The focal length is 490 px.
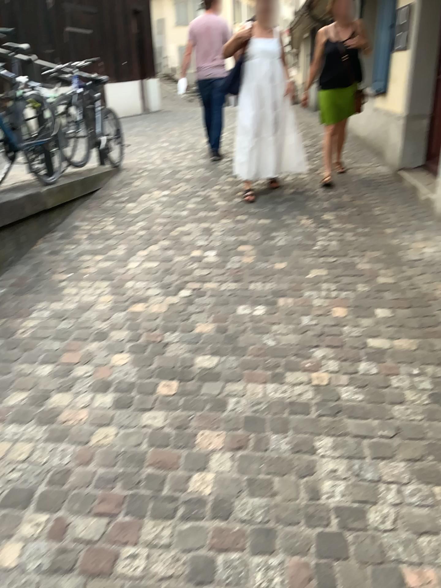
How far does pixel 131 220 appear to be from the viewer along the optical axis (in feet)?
13.6

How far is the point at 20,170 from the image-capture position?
4.12 metres

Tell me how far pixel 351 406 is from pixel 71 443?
112cm

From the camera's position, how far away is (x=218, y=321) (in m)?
2.63

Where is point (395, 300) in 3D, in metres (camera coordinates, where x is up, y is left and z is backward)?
(-0.05, -0.98, -2.75)

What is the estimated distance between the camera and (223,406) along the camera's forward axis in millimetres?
2043

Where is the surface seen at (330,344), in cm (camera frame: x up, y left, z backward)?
(-26, -54, -240)

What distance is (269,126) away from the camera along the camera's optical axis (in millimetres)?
4449

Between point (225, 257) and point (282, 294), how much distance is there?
660 millimetres

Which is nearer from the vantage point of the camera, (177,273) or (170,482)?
(170,482)

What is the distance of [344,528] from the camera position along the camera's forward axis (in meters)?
1.52

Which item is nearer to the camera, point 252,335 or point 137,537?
point 137,537

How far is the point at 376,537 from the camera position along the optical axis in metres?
1.49

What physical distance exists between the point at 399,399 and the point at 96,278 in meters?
2.00

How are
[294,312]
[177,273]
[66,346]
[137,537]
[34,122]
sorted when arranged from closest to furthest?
[137,537] → [66,346] → [294,312] → [177,273] → [34,122]

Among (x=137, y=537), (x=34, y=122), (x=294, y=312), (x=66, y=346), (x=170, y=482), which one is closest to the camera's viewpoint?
(x=137, y=537)

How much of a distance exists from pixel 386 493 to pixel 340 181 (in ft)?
12.2

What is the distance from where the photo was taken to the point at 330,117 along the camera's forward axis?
4723 millimetres

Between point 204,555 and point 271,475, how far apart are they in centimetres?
37

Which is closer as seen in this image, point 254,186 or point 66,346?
point 66,346

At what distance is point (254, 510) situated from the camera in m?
1.59

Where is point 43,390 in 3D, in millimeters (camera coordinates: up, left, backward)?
(-435, 787, -2172)

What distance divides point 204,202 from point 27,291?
1.99 metres
